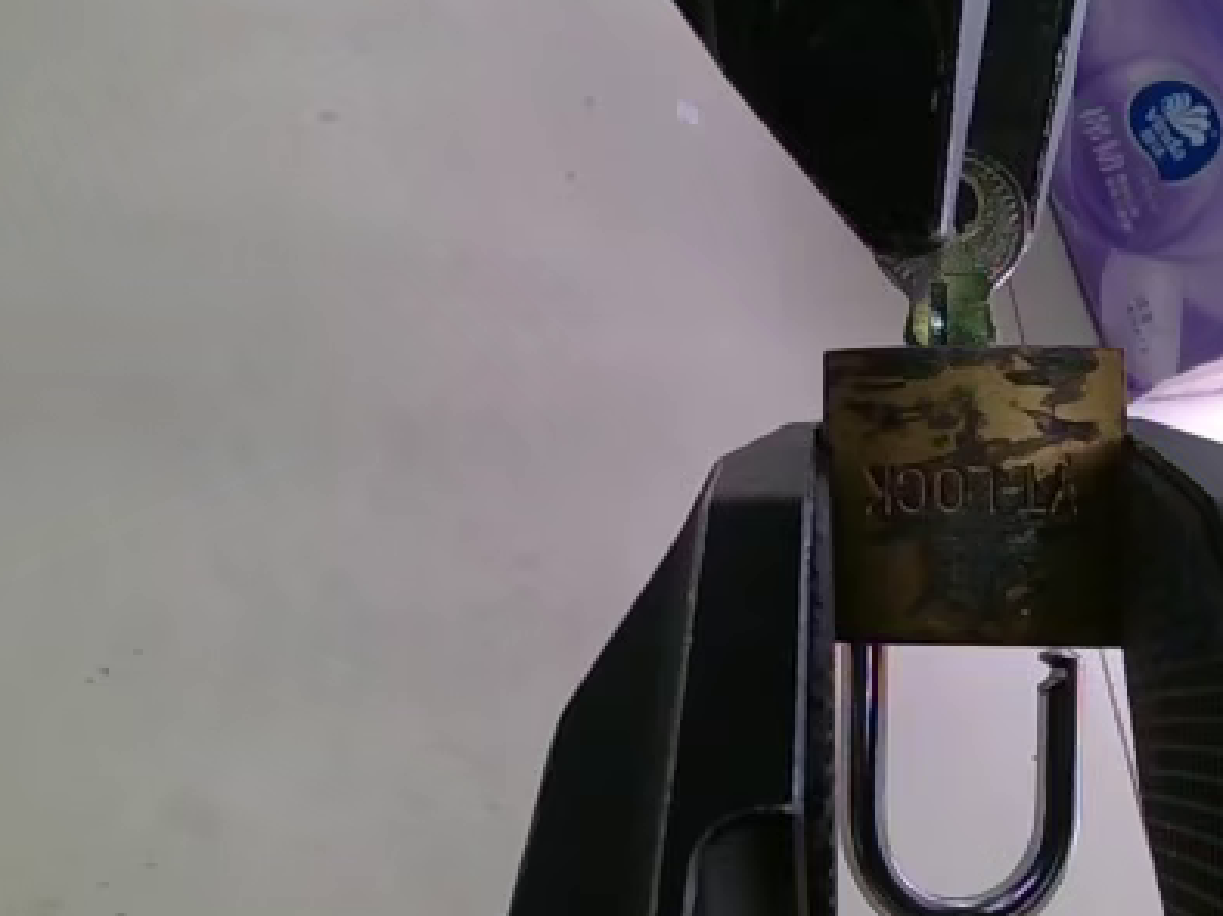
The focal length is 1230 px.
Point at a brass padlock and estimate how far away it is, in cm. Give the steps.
Location: (976, 489)
Edge pixels: (976, 349), (976, 644)
Apparent span = 644 - 349 = 295 px
Physical span ≈ 2.3 cm
Depth = focal length * physical span / apparent span = 1230 * 2.3 / 295 = 9.6 cm
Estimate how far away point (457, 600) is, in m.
0.181
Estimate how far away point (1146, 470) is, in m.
0.087
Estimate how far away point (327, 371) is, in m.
0.175
